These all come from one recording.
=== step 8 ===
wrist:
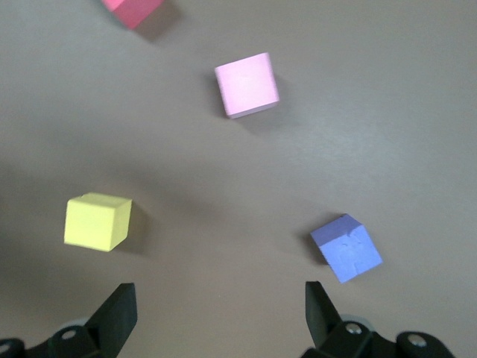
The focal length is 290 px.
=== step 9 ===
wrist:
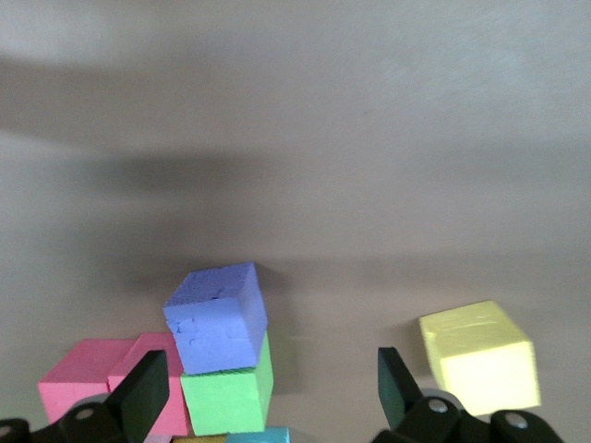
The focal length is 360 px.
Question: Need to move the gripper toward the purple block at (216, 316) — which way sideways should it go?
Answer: left

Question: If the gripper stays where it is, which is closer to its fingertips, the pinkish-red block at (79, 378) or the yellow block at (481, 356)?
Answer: the yellow block

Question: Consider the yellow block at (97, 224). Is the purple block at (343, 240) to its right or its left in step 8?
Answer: right

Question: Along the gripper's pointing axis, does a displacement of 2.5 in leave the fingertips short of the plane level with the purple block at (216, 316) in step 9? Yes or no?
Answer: yes

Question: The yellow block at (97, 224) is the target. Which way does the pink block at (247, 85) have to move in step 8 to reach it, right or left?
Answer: left

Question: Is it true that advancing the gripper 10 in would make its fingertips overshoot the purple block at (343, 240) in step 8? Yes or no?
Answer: yes

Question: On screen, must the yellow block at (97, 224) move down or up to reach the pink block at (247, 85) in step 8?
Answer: up

